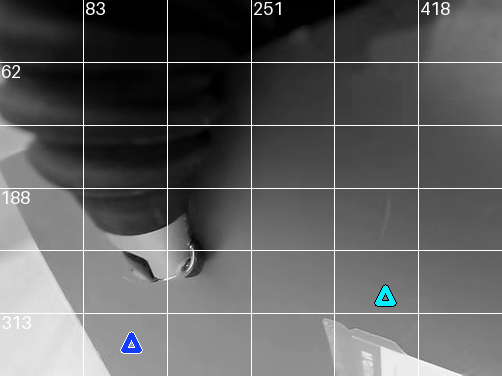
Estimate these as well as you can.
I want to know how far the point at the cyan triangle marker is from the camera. Approximately 79 millimetres
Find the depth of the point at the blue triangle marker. Approximately 200 millimetres
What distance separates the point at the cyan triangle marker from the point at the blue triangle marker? Approximately 200 millimetres
